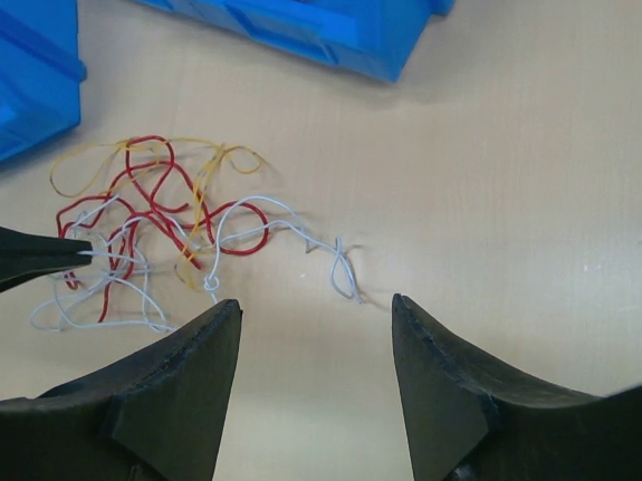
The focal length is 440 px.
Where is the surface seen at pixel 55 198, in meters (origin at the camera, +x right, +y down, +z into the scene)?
(-0.227, -0.036, 0.380)

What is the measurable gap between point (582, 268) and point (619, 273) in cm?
1.6

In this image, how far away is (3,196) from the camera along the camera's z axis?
1.334 ft

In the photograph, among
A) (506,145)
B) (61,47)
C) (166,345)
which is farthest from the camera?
(61,47)

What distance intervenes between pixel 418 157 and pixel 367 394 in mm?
140

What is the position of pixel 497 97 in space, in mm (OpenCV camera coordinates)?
(100, -81, 249)

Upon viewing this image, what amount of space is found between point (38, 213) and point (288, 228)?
0.245m

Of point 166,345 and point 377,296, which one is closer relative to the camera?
point 166,345

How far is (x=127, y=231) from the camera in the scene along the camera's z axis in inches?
13.40

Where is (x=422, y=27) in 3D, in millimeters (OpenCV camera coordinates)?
(61, -129, 266)

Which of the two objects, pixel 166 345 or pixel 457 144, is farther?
pixel 457 144

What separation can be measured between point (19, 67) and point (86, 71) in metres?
0.065

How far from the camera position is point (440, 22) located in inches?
10.70

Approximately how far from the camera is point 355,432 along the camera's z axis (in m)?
0.245

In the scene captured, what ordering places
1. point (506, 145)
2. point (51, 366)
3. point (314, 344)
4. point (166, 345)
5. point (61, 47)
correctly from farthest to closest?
point (61, 47)
point (51, 366)
point (314, 344)
point (506, 145)
point (166, 345)

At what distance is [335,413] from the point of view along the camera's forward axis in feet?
0.826

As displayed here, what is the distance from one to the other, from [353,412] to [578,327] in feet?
0.416

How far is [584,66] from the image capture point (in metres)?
0.234

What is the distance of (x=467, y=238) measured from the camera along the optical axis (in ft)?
0.792

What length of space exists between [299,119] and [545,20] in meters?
0.156

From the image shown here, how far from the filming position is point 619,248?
0.212 m

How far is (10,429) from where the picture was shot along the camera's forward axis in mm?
46

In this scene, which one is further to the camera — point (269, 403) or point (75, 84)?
point (75, 84)
